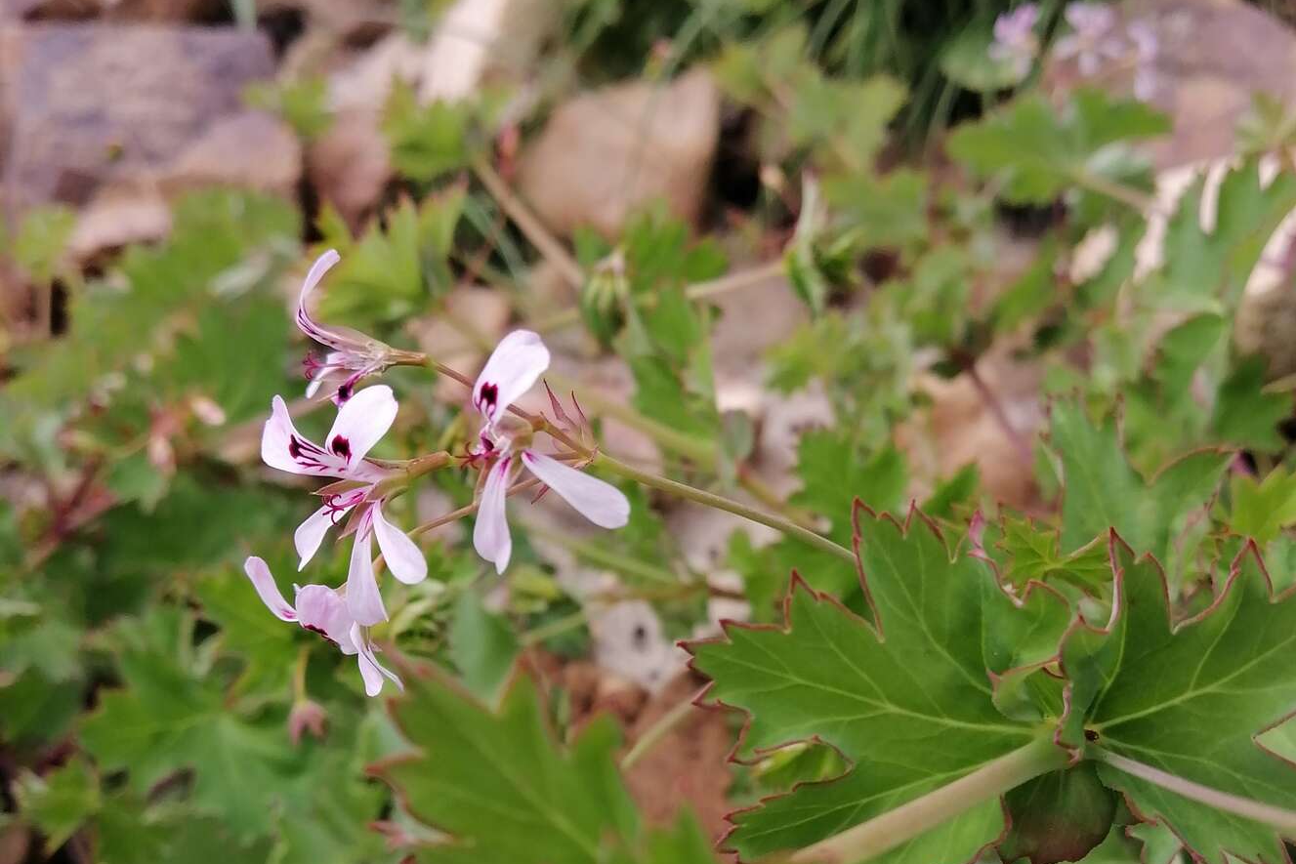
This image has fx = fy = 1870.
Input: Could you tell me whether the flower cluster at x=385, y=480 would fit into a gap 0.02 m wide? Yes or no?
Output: No.
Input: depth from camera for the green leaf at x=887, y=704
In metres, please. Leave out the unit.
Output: 0.24
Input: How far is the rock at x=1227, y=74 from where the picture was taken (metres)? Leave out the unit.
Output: 0.49
